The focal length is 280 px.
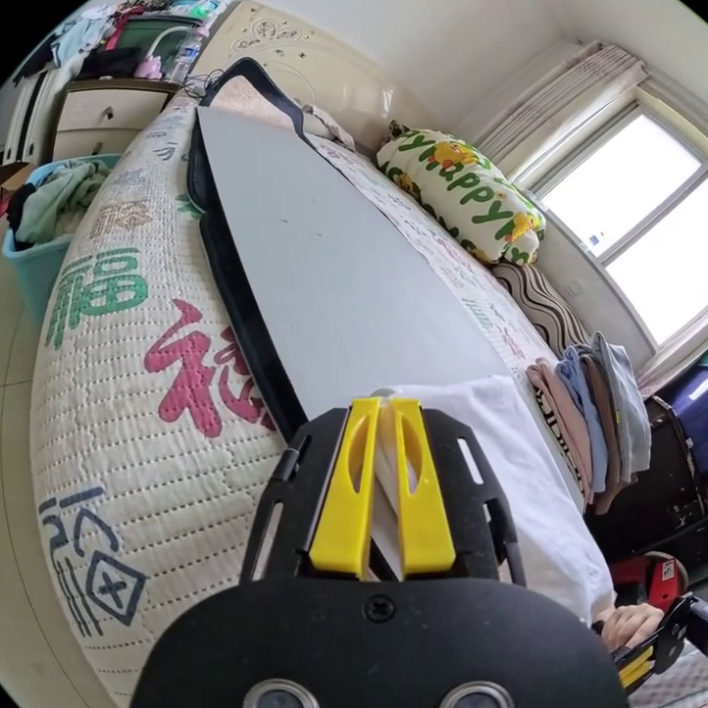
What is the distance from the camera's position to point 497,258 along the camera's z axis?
4.756ft

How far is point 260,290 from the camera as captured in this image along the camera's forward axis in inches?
9.96

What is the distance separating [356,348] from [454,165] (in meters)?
1.693

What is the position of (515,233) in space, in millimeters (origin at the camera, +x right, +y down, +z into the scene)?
(869, -700, 1302)

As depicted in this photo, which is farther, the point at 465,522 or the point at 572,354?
the point at 572,354

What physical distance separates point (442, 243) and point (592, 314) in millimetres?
1320

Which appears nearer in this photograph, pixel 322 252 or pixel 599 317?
pixel 322 252

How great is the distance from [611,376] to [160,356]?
2.845 feet

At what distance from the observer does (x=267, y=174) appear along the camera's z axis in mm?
482

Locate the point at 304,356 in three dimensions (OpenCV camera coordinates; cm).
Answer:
(-4.2, 0.2, 23.0)

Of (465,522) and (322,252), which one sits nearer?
(465,522)

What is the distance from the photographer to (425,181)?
1.486 meters

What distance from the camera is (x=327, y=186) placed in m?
0.637

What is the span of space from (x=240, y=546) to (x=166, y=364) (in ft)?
0.432

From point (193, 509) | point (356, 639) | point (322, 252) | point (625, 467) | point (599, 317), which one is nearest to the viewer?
point (356, 639)

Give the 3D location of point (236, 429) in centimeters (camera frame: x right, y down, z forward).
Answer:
(-8.0, 4.9, 17.4)

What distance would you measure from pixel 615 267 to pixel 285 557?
247.3 centimetres

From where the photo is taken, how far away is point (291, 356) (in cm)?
22.4

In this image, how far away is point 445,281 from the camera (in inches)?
26.96

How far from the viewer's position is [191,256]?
26.0 centimetres

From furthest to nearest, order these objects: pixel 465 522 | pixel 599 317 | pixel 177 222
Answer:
pixel 599 317 → pixel 177 222 → pixel 465 522

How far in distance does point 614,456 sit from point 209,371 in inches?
33.58

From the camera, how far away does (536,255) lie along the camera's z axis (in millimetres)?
1655
